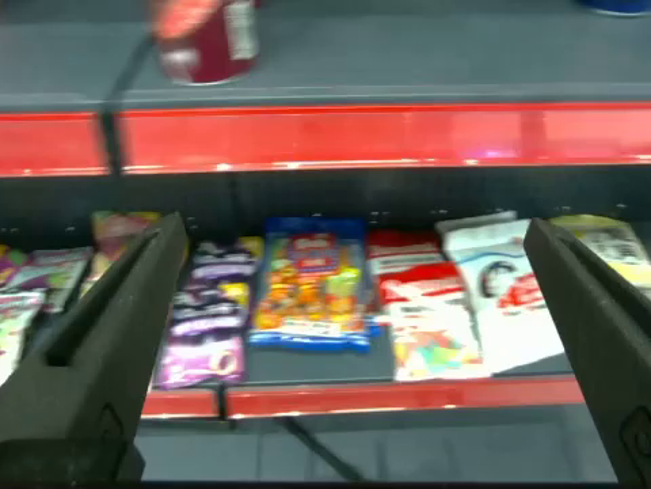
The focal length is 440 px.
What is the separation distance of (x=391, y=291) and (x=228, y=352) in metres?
0.239

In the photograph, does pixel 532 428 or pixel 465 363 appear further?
pixel 532 428

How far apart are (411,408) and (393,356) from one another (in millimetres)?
70

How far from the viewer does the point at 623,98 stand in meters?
0.286

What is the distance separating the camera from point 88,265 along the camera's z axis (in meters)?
0.717

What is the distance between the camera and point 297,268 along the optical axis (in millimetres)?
661

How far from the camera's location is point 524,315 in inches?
24.23

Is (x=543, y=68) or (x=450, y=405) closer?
(x=543, y=68)

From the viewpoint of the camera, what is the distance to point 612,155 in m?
0.297

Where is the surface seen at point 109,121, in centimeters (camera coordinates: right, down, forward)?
(-13.8, -7.8, 28.4)

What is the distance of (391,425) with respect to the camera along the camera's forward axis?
929 mm

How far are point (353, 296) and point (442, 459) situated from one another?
0.480m

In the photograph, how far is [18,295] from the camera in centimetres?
64.5

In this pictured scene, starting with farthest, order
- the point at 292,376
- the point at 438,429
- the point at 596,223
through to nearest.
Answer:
the point at 438,429, the point at 596,223, the point at 292,376

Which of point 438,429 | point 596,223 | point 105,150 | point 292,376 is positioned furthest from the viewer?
point 438,429

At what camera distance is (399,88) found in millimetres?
289

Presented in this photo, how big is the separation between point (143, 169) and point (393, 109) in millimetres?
166

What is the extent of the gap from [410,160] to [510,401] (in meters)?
0.456

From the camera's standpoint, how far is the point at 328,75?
301 mm

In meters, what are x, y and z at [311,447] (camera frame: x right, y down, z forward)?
(-0.029, 0.413, 0.896)

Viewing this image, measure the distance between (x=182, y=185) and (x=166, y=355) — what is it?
0.262 metres

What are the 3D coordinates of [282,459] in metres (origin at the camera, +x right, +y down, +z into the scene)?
(-0.086, 0.432, 0.882)

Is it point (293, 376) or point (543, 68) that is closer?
point (543, 68)
